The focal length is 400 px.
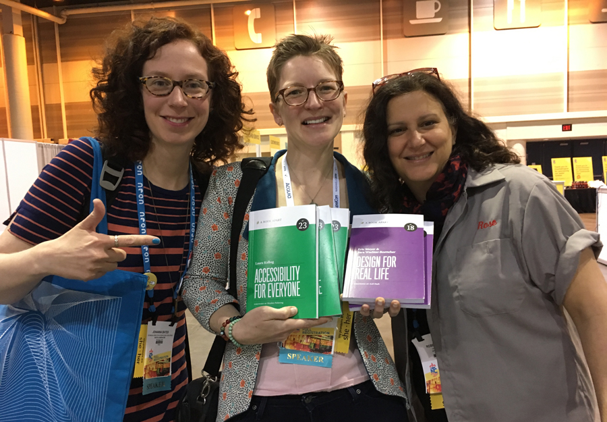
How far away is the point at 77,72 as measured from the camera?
879 centimetres

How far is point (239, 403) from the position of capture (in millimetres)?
1309

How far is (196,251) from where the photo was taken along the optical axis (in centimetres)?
150

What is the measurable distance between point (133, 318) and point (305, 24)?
8.06m

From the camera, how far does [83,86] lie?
8.65 metres

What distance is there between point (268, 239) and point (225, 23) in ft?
26.5

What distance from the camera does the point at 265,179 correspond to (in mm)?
1565

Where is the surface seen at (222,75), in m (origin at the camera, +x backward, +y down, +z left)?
(-1.78, -0.60, 0.36)

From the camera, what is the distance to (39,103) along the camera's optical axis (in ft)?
29.1

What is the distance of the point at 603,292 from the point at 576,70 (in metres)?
8.03

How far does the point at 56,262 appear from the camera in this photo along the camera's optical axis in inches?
46.9

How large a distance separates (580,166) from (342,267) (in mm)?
7935

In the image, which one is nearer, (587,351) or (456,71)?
(587,351)

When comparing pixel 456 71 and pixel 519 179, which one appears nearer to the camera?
pixel 519 179

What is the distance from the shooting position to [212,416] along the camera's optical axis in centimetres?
138

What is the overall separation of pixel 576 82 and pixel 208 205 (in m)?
8.47

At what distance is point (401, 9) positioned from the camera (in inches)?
310

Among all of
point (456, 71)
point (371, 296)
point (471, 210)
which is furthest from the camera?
point (456, 71)

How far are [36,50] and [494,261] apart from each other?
34.3 feet

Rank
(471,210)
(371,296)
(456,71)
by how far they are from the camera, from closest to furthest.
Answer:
(371,296) → (471,210) → (456,71)

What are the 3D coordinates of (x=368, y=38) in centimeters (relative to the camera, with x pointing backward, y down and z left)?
(-801, -344, -130)

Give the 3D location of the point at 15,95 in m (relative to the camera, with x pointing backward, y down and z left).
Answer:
(-8.11, -2.33, 5.82)

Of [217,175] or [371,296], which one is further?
[217,175]
